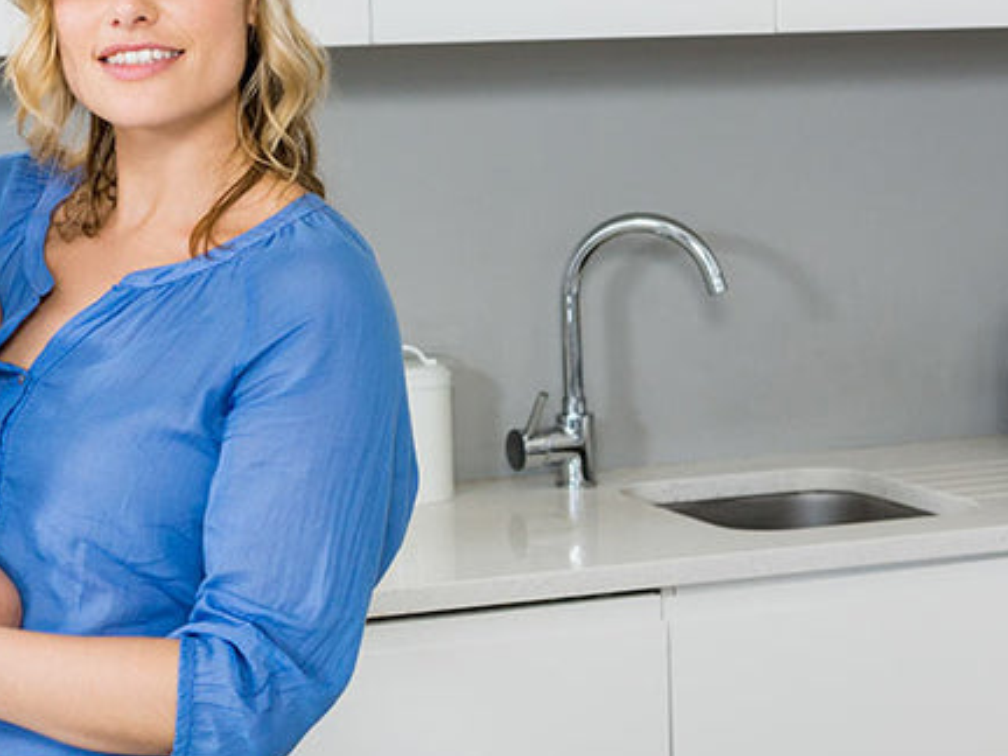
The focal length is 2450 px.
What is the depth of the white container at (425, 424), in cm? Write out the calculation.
Endpoints: (424, 351), (439, 503)
True size ≈ 19.3 cm
Apparent size = √((439 - 424)² + (503 - 351)²) = 153 px
Distance from the camera = focal length · true size / apparent size = 2450 · 19.3 / 153 = 309.1 cm
